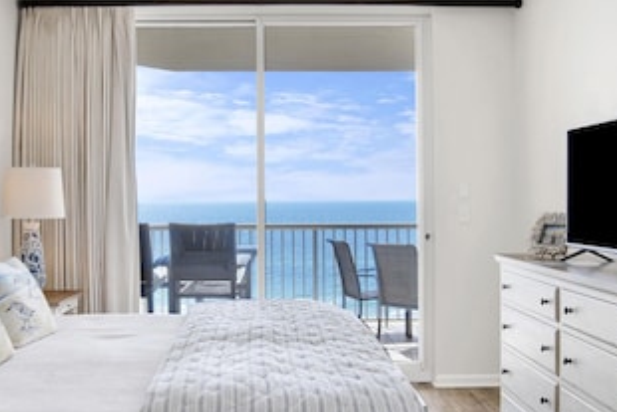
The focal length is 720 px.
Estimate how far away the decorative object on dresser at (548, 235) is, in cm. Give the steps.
Opposite edges: (548, 211), (548, 259)
True span ≈ 24.6 cm
Span in pixels = 259 − 211 = 48 px
Depth = focal length × true span ÷ span in pixels = 720 × 24.6 ÷ 48 = 369.0 cm
